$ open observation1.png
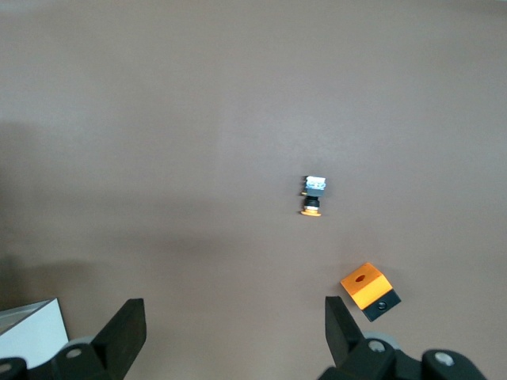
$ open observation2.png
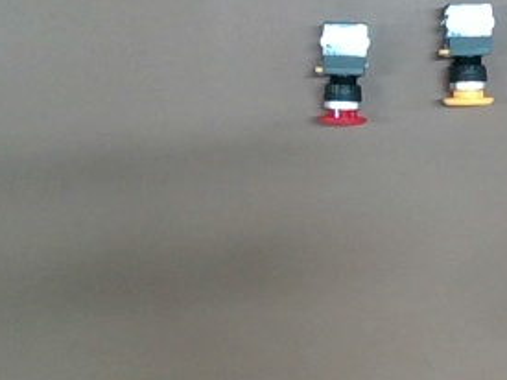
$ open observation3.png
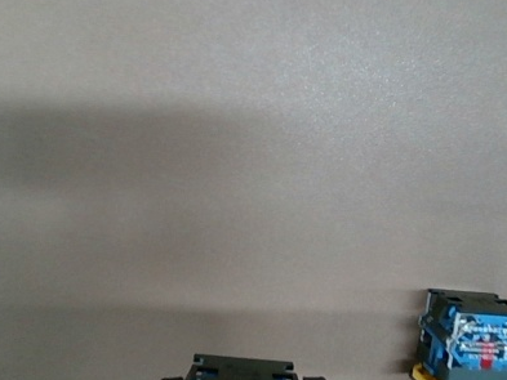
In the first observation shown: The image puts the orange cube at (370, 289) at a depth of five hundred sixty millimetres.
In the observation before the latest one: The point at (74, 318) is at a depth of six hundred thirty-one millimetres.
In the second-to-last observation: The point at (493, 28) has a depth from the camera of five hundred thirty-one millimetres.
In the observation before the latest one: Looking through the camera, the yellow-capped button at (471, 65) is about five hundred nineteen millimetres away.
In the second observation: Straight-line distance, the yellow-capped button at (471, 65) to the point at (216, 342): three hundred ten millimetres.
